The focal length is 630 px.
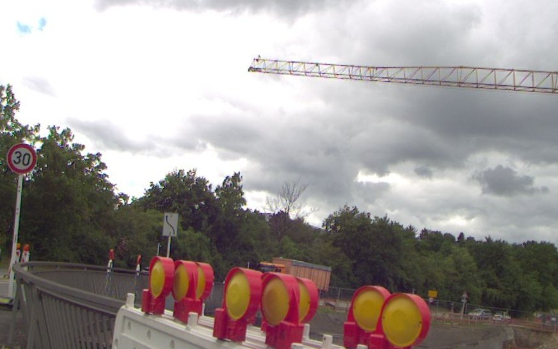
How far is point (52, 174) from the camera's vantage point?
131 ft

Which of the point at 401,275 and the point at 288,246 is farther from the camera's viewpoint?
the point at 401,275

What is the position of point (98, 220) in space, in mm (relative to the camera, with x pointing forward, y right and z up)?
(48158, -13824, -3437)

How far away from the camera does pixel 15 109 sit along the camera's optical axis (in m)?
40.0

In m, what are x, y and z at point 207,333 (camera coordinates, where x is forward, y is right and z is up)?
(2.93, -0.34, -0.73)

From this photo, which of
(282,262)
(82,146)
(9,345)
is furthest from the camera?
(282,262)

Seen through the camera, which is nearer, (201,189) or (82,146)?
(82,146)

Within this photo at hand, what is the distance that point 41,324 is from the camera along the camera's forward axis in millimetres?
5991

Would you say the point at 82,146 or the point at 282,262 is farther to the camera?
the point at 282,262

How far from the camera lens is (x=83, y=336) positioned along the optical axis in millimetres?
5220

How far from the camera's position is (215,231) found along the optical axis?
62391 mm

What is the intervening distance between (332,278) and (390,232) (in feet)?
34.0

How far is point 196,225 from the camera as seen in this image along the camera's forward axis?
62.4 meters

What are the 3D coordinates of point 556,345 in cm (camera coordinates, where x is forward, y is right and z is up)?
(7071, 3156, -1872)

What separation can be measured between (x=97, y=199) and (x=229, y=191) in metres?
22.2

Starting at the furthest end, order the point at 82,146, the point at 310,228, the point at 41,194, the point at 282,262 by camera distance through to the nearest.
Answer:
the point at 310,228, the point at 282,262, the point at 82,146, the point at 41,194

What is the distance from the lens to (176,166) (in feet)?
214

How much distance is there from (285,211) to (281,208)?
1586 mm

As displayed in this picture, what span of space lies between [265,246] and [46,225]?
3093 centimetres

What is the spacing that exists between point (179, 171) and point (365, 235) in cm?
2643

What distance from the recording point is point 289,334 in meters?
2.42

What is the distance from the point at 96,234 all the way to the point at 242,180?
90.4 feet

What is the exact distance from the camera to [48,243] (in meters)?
41.3
